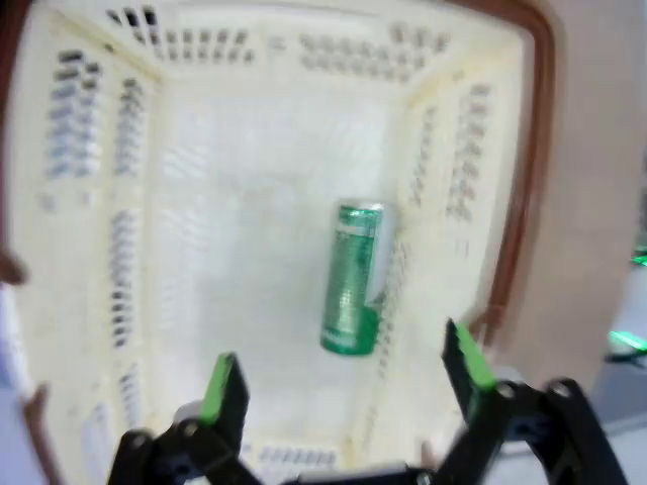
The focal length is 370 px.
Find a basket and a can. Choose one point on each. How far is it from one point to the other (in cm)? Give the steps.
Basket: at (189, 140), depth ≈ 30.8 cm
Can: at (365, 227), depth ≈ 28.9 cm
Gap in the image plane ≈ 17.6 cm
Depth gap = 30.8 − 28.9 = 1.9 cm
Straight-line distance = √(gap in the image plane² + depth gap²) = √(17.6² + 1.9²) = 17.7 cm
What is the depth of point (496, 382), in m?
0.094
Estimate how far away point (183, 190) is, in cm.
31.8
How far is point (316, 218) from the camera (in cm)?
33.0
